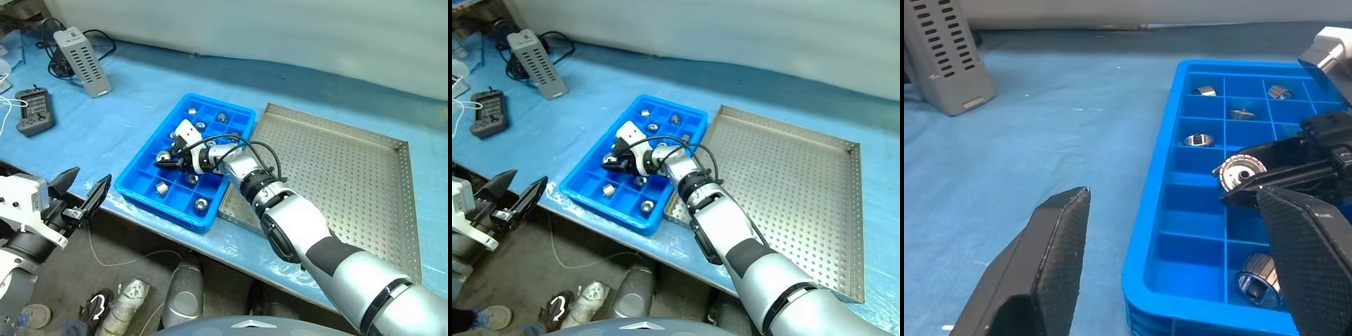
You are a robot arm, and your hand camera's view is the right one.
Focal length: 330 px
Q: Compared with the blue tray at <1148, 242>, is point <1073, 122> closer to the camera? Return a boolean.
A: False
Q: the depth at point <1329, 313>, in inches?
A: 2.6 in.
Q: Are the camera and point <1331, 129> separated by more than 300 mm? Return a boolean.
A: False
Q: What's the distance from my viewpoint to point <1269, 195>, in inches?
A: 3.8 in.
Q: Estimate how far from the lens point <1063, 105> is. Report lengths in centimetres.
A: 48.6 cm.
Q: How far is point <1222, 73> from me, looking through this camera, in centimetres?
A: 40.3 cm.
